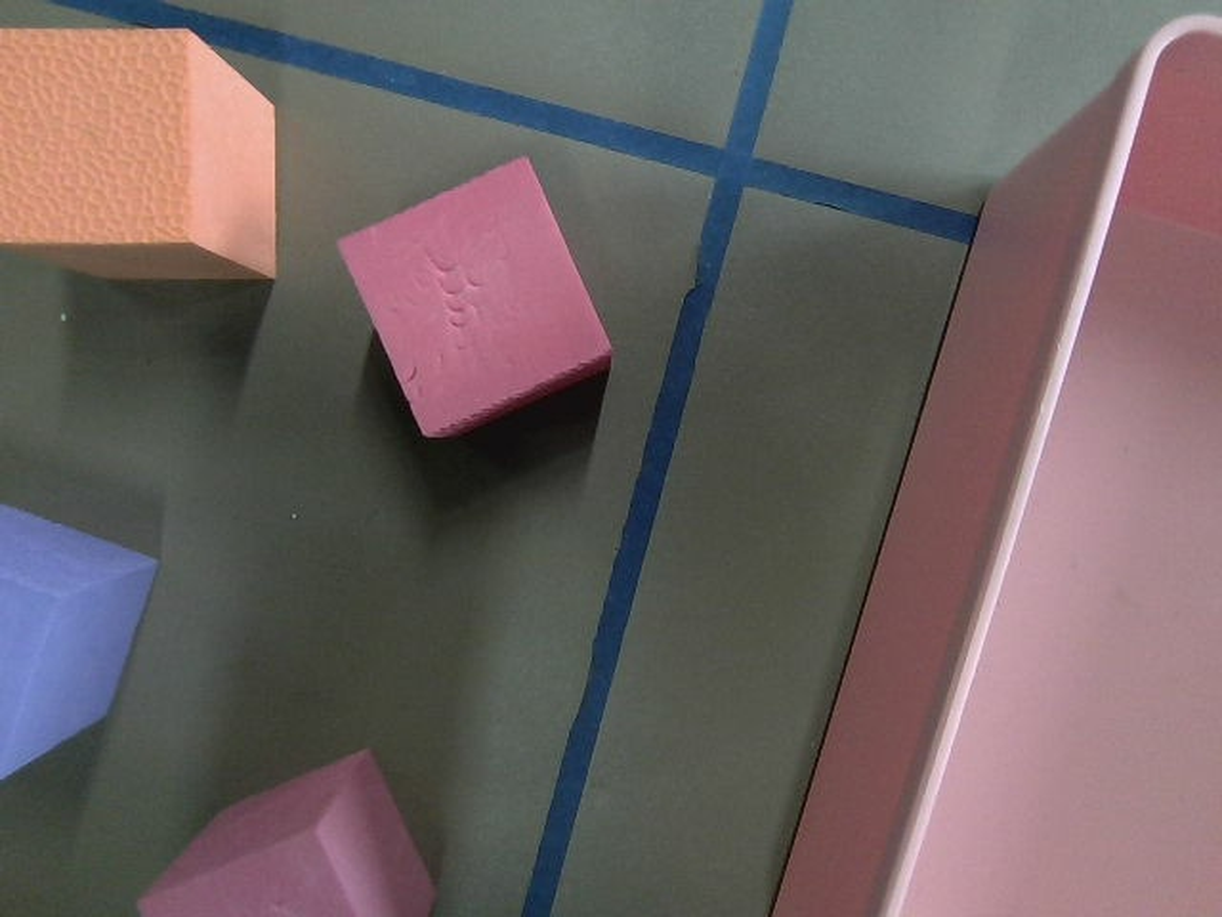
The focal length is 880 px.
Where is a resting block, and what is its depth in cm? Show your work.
Position in the image: (468, 281)
Opposite edges: (432, 199), (523, 403)
Span in pixels = √((523 − 432)² + (403 − 199)²) = 223 px
True span ≈ 6.0 cm
Distance = focal length × true span ÷ span in pixels = 880 × 6.0 ÷ 223 = 23.7 cm
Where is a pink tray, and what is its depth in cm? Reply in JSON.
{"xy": [1020, 763], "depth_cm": 30.6}
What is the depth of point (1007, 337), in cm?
24.0
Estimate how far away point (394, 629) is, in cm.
30.1
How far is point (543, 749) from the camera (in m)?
0.304
